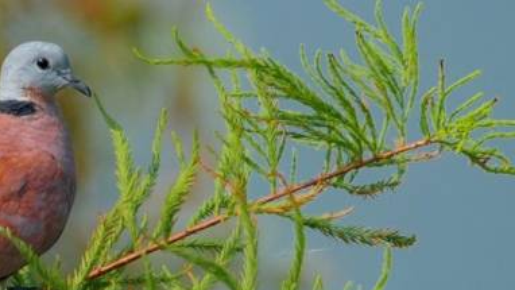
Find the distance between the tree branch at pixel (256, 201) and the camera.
1.28 m.
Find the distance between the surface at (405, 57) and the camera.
1.28 m.
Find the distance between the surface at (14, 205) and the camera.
1.41 m.
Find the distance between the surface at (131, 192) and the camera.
1.27 m.
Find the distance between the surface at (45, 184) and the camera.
1.44 m.
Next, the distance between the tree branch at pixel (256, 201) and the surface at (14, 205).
0.19 m.
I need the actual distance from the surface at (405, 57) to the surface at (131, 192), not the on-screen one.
0.17 m.
